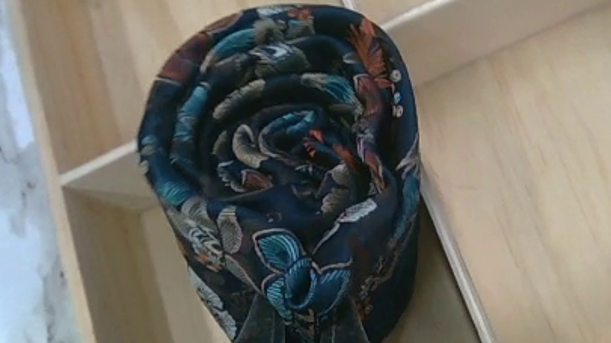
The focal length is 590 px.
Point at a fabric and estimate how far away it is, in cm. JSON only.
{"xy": [281, 160], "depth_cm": 14.6}
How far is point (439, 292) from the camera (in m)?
0.199
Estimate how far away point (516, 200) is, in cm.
19.9
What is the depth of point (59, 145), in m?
0.200
